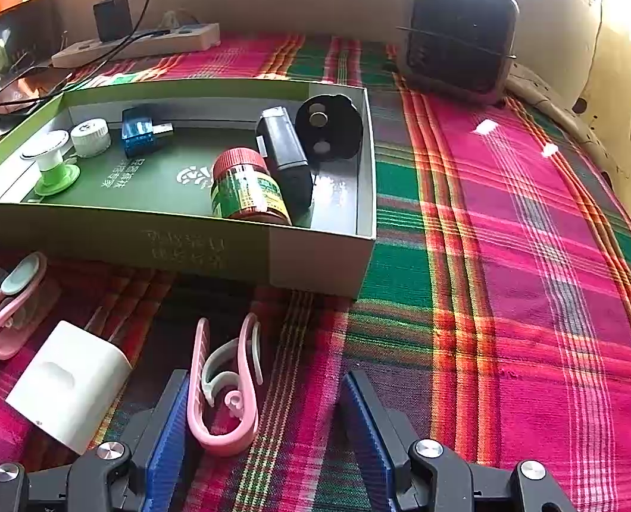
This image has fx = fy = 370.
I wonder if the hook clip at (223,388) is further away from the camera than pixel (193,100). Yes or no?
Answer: no
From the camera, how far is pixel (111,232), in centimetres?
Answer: approximately 13.7 centimetres
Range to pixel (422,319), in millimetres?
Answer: approximately 150 millimetres
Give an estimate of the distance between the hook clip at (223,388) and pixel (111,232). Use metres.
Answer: approximately 0.080 metres
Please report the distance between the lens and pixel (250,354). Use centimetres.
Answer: approximately 12.8 centimetres
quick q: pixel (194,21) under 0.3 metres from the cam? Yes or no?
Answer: no
